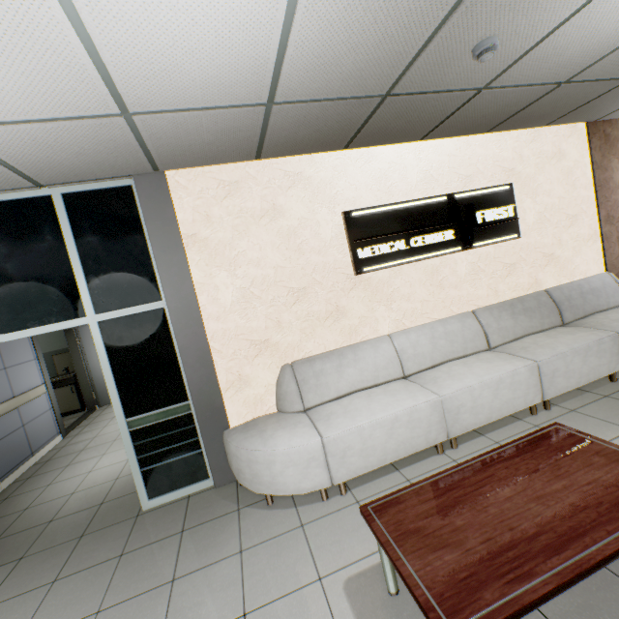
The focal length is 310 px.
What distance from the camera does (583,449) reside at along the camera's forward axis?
1928 mm

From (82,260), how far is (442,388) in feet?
12.2

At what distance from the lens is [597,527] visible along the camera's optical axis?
1.42 metres

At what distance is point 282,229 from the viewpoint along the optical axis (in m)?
3.42

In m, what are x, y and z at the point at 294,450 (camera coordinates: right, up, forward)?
(-0.13, -1.20, 2.64)

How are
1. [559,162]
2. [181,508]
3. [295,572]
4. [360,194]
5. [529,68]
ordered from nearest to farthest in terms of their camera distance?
1. [295,572]
2. [529,68]
3. [181,508]
4. [360,194]
5. [559,162]

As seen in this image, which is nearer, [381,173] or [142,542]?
[142,542]

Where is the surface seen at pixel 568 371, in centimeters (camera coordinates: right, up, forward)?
(279, -67, 334)

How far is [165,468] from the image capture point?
3.25m

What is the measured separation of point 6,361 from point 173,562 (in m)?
4.79

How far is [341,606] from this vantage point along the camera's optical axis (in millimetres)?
1840

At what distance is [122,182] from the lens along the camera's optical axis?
3039 mm

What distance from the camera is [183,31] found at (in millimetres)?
1566

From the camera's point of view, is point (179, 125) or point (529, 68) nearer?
point (179, 125)

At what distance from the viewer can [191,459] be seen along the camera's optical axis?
331 cm

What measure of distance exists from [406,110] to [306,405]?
120 inches

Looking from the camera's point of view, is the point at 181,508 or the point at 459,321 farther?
the point at 459,321

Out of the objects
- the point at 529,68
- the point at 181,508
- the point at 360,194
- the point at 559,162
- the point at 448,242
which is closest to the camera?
the point at 529,68

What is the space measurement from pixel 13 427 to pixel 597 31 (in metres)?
8.26

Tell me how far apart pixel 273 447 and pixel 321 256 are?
2042 mm

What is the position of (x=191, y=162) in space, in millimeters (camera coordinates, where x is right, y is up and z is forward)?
(-1145, 1428, 3016)

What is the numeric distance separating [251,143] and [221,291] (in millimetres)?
1465

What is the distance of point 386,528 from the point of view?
1671mm
